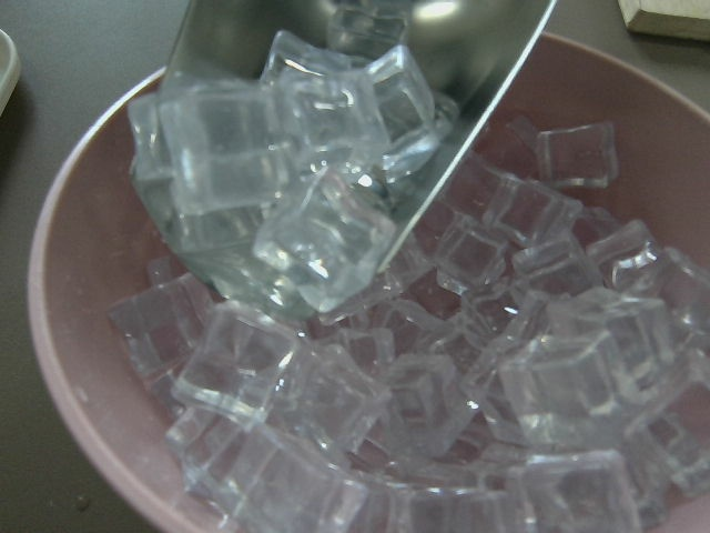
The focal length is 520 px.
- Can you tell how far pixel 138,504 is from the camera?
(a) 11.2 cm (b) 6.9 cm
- (a) 11.2 cm
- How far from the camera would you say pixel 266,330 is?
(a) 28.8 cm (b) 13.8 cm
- (b) 13.8 cm
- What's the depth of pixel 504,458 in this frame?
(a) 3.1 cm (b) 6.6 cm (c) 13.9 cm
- (c) 13.9 cm
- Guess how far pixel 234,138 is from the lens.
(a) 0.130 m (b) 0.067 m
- (a) 0.130 m
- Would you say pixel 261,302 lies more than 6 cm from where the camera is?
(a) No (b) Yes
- (b) Yes
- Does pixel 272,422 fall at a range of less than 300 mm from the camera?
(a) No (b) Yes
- (b) Yes
